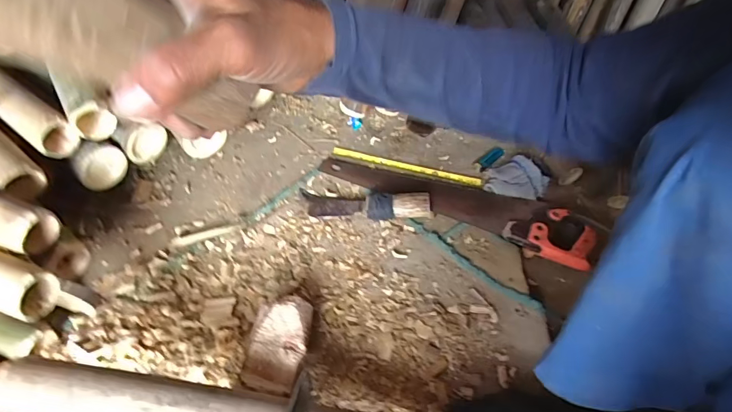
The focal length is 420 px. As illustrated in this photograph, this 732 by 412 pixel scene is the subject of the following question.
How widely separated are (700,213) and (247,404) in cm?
43.1

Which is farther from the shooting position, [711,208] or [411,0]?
[411,0]

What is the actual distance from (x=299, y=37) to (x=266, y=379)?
42.8 centimetres

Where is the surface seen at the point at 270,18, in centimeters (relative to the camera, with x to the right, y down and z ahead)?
(-4.9, -9.5, 21.4)

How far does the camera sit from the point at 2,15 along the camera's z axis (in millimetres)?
166

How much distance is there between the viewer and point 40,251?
1.713ft

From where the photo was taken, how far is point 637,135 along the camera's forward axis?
0.298 m

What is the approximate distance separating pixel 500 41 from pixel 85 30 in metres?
0.252

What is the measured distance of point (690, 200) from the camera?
22.7 cm

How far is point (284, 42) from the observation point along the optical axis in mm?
216

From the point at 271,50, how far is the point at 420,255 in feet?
1.739

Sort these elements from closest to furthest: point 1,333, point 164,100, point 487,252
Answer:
point 164,100, point 1,333, point 487,252

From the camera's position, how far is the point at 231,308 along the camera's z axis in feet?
2.012

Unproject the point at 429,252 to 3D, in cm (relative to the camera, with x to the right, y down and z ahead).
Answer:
(10.5, 7.8, 70.3)

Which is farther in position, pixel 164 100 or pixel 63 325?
pixel 63 325

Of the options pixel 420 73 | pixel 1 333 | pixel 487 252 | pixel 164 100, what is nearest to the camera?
pixel 164 100

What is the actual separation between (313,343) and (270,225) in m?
0.216

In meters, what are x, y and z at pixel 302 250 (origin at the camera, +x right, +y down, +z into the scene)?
(-0.105, 0.074, 0.695)

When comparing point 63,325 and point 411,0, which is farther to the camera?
point 411,0

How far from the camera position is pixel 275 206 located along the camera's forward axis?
0.742 metres

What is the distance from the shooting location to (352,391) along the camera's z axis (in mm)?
560

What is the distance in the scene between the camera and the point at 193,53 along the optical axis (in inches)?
7.63

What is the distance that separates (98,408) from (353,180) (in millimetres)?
503
